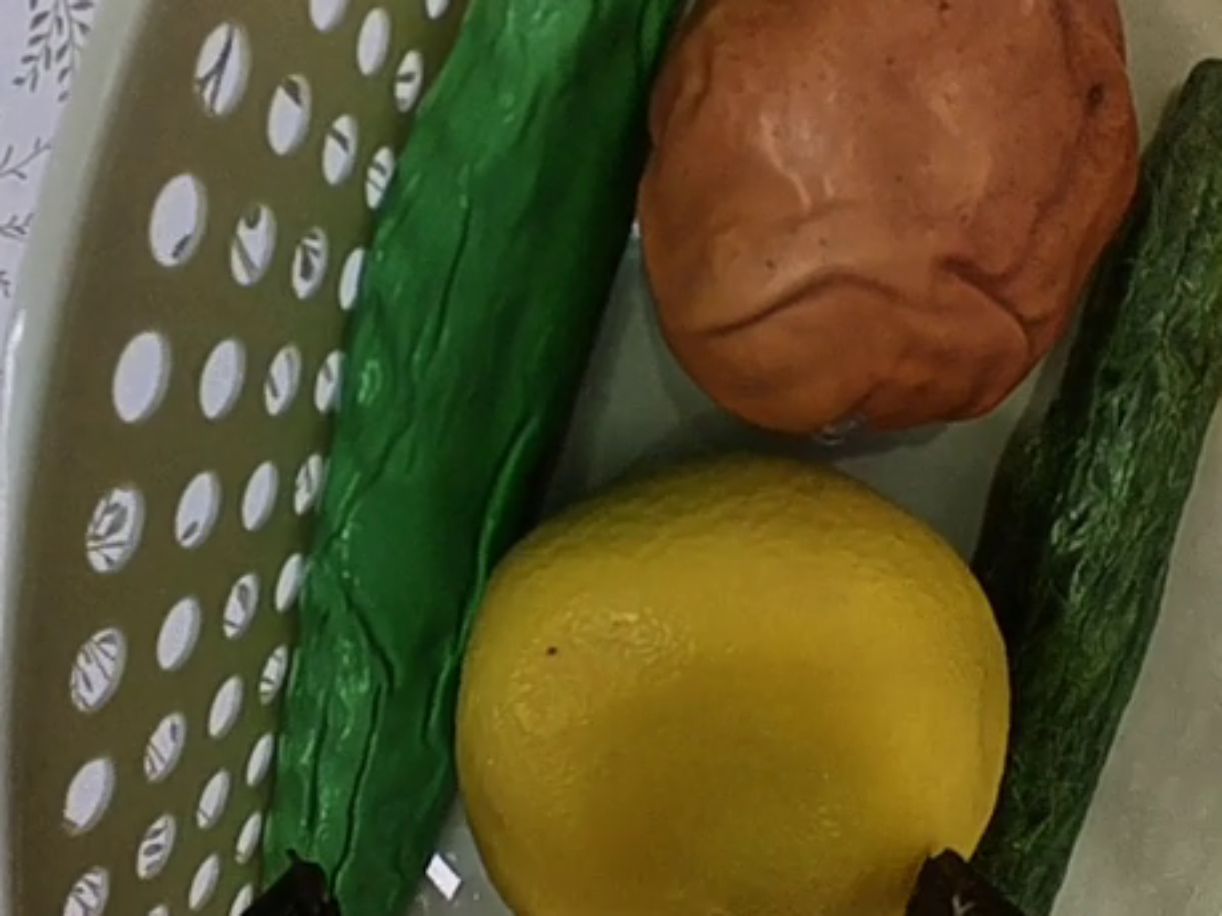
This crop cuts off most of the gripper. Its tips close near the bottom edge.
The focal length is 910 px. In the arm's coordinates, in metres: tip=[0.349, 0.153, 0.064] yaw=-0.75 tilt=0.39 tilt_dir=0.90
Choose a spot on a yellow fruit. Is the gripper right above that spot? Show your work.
Yellow fruit: pixel (730, 720)
Where the gripper would land: (620, 904)
Gap right in the picture ≈ 0.012 m
Gap up in the picture ≈ 0.024 m
Picture right, in the arm's axes = (cos(yaw), sin(yaw)) = (cos(-0.75), sin(-0.75)) = (0.732, -0.682)
Picture up, in the arm's axes = (-sin(yaw), cos(yaw)) = (0.682, 0.732)
Move = gap right × picture right + gap up × picture up = 0.012 × (0.732, -0.682) + 0.024 × (0.682, 0.732) = (0.025, 0.009) m
Goal = tip + move = (0.349, 0.153) + (0.025, 0.009) = (0.374, 0.162) m
Distance to move = √(0.025² + 0.009²) = 0.027 m
Lined up (within 0.02 m)? 0.027 ≥ 0.02, so no
